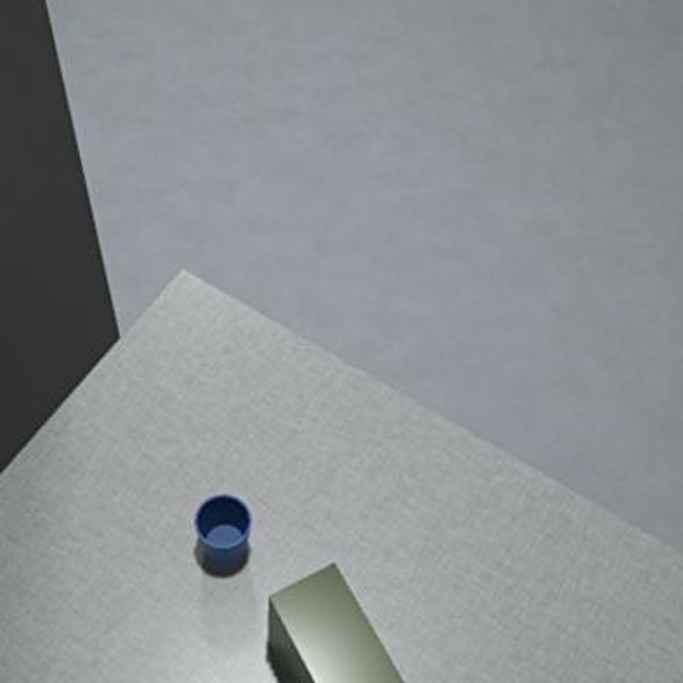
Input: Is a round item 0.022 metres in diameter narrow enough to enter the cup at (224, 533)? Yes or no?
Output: Yes
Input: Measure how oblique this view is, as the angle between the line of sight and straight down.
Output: ~32°
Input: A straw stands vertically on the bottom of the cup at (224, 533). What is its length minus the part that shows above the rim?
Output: ~0.054 metres
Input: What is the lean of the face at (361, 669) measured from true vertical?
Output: ~90°
